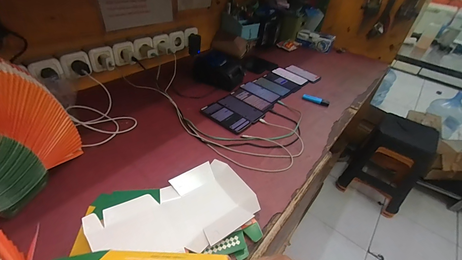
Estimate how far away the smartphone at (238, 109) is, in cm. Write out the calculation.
Edges: (223, 98), (259, 118)
Actual size parallel to the image plane ≈ 15.0 cm
Apparent size = √((259 - 223)² + (118 - 98)²) = 41 px
Focal length ≈ 230 px
Depth = focal length × actual size / apparent size = 230 × 15.0 / 41 = 84.1 cm
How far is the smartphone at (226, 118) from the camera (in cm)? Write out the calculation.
Edges: (206, 106), (245, 128)
Actual size parallel to the image plane ≈ 15.0 cm
Apparent size = √((245 - 206)² + (128 - 106)²) = 45 px
Depth = focal length × actual size / apparent size = 230 × 15.0 / 45 = 76.7 cm
